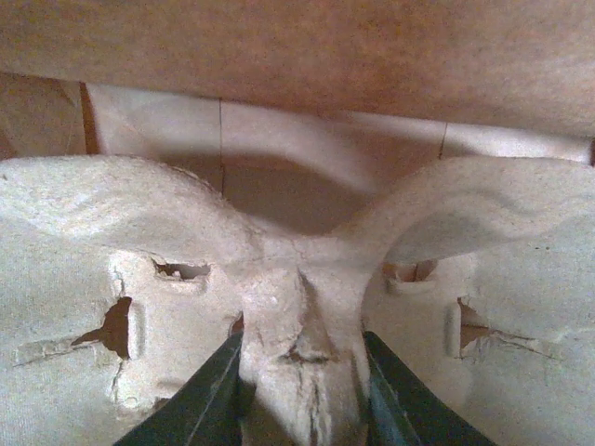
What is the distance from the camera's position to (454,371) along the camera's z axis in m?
0.129

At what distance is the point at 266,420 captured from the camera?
6.8 cm

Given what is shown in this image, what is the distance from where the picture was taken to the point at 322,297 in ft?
0.242

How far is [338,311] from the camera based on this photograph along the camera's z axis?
0.242 feet

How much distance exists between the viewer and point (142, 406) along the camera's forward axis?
0.121 m

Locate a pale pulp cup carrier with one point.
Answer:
(121, 232)

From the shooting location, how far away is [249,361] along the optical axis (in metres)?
0.071

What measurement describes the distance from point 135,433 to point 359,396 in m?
0.042

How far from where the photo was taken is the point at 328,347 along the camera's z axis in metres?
0.070

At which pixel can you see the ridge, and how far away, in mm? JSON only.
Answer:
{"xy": [303, 376], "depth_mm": 66}

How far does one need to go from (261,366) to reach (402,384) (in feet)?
0.086

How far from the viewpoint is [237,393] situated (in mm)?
78

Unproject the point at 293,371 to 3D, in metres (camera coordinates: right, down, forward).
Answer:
(0.000, 0.027, 0.066)

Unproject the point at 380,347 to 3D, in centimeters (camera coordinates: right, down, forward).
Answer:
(2.0, 2.8, 8.2)
